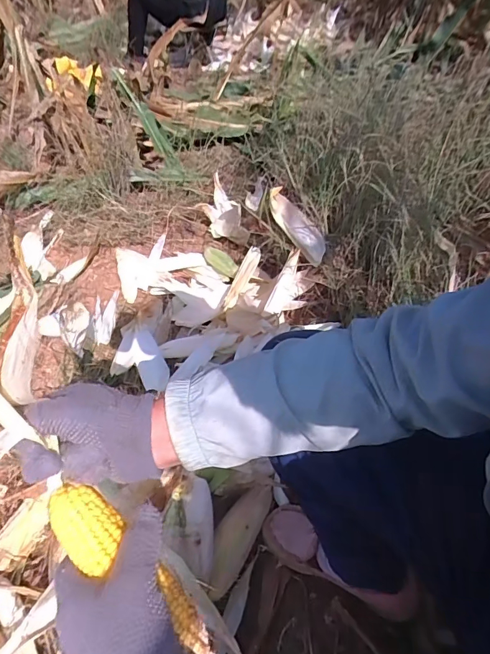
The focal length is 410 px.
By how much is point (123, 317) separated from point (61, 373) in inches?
8.22

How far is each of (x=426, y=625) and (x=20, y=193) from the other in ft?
4.708

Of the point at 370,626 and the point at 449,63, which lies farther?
the point at 449,63

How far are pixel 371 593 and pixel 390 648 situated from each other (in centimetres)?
9.1

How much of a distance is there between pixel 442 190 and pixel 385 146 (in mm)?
305

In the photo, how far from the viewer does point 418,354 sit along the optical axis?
284 mm

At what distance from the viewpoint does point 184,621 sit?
0.913 feet

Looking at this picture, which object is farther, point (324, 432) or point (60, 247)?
point (60, 247)

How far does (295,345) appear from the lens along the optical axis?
0.342m

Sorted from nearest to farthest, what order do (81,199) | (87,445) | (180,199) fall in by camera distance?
(87,445), (81,199), (180,199)

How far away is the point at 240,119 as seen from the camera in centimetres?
172.8

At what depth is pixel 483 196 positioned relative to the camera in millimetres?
1063

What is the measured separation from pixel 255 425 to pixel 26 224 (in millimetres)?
1306

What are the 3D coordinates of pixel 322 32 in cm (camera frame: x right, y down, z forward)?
(44.9, -170.4, 236.8)

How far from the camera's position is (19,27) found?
1.207m

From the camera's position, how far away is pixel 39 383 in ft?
2.933

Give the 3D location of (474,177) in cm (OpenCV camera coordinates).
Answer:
(58.3, -37.9, 103.8)

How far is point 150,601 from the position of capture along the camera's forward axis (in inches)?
9.96

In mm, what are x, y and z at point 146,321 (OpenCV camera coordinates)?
(-237, -14, 982)

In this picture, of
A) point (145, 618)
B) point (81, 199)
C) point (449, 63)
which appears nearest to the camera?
point (145, 618)

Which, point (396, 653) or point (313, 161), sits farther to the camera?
point (313, 161)

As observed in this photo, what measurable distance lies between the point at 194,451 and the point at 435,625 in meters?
0.518

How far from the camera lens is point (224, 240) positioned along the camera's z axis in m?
1.264
